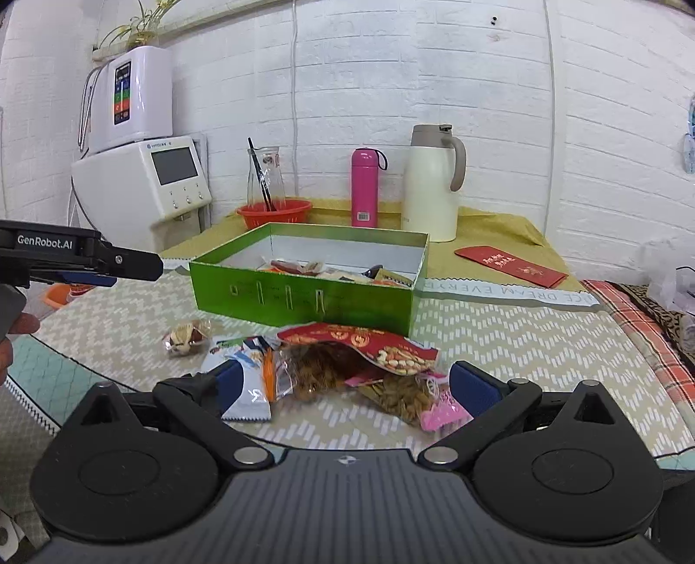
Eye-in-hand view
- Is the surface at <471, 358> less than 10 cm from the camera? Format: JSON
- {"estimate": false}
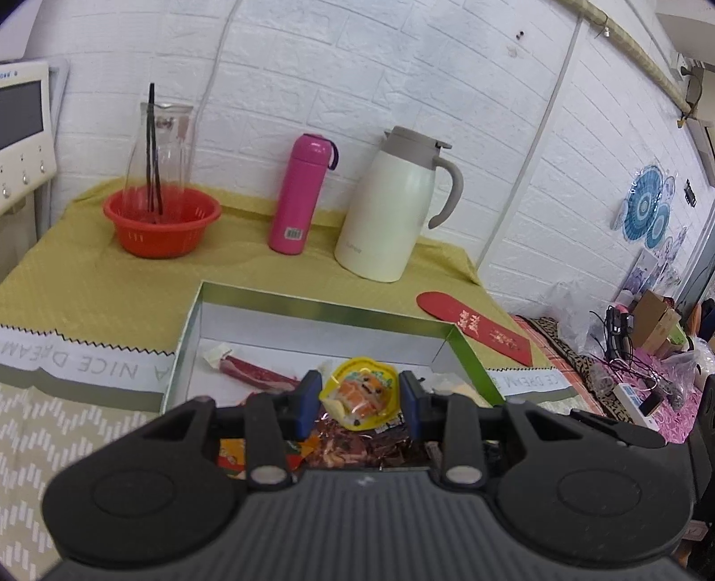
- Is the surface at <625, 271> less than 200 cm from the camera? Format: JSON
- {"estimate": true}
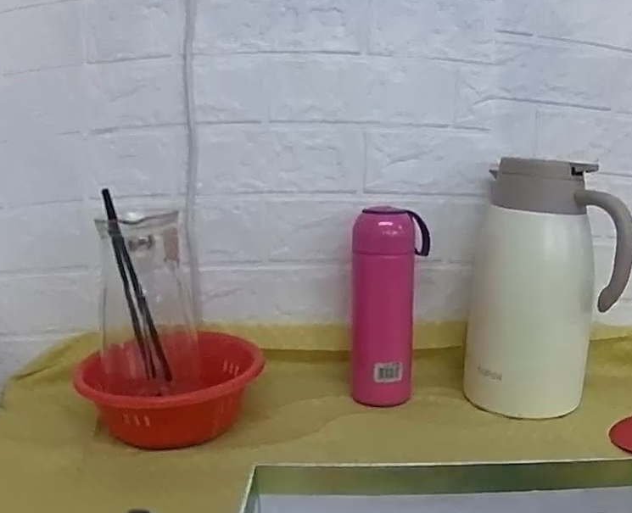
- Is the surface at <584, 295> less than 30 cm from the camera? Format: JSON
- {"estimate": false}
